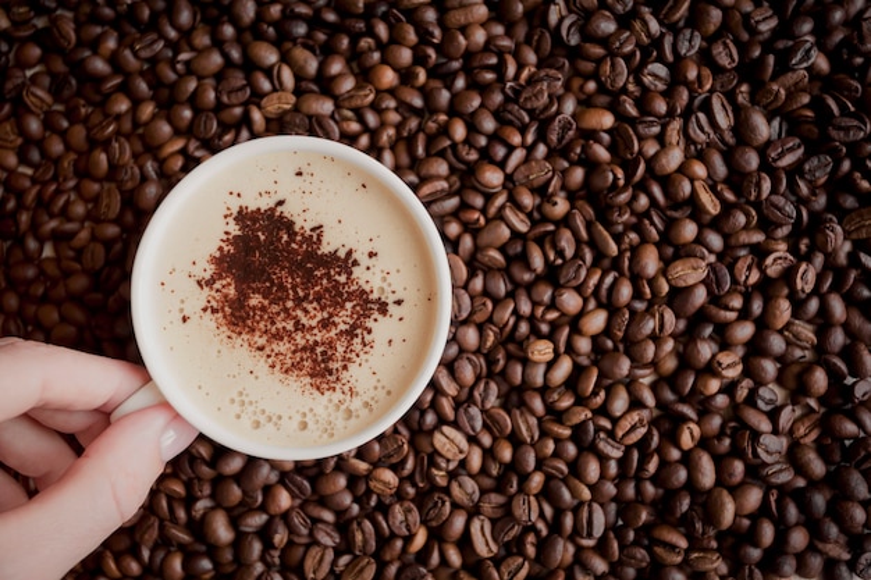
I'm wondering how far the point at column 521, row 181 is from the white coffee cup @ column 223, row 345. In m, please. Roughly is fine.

Approx. 0.11 m.

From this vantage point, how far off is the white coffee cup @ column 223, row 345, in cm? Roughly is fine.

Approx. 32 cm.

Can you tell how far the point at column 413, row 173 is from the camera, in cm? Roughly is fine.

Approx. 37 cm.

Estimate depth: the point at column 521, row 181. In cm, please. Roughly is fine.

Approx. 37 cm.

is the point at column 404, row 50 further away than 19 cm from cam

Yes.

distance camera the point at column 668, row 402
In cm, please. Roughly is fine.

Approx. 37 cm.

